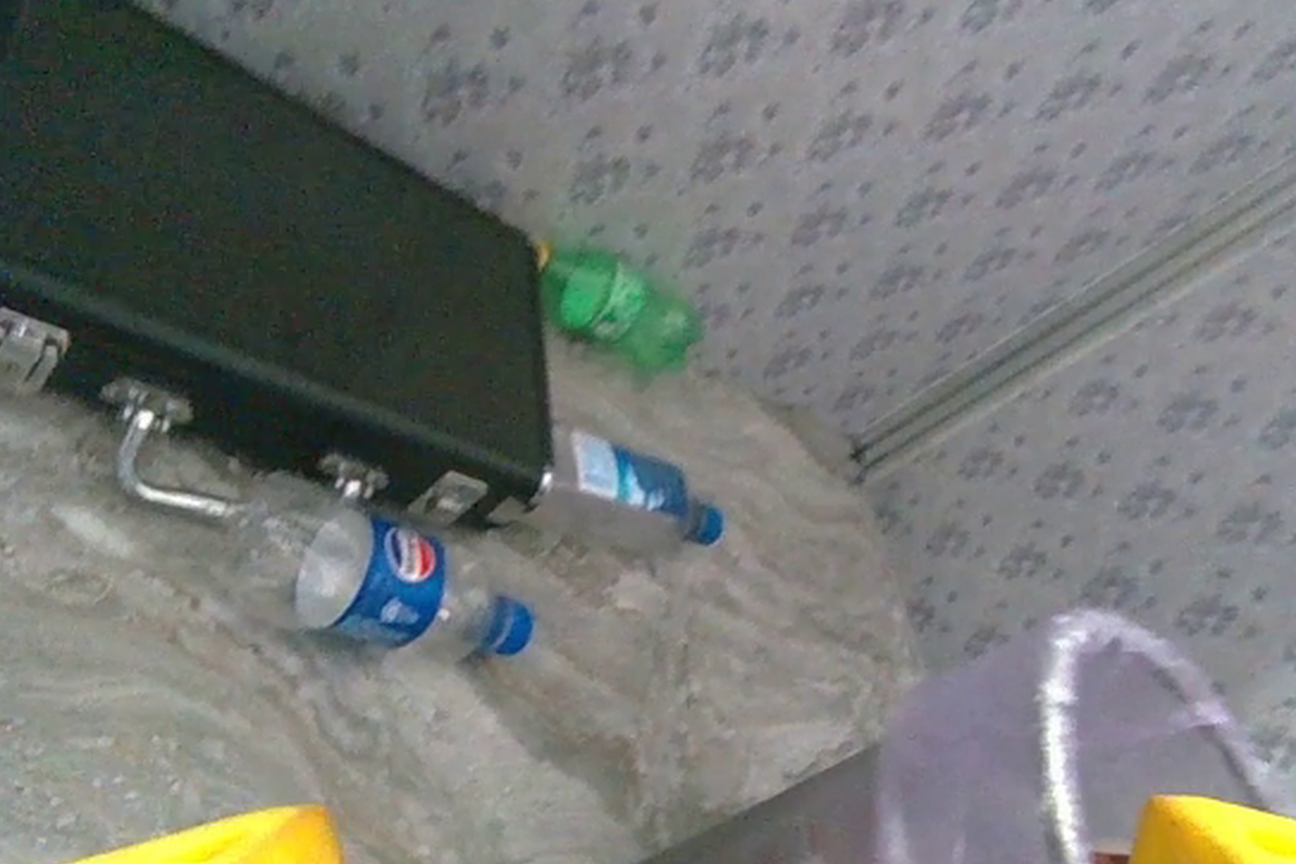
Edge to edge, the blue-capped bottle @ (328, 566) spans 5.4 centimetres.
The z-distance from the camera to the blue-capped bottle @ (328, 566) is 39.4 centimetres.
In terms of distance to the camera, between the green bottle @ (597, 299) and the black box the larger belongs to the green bottle.
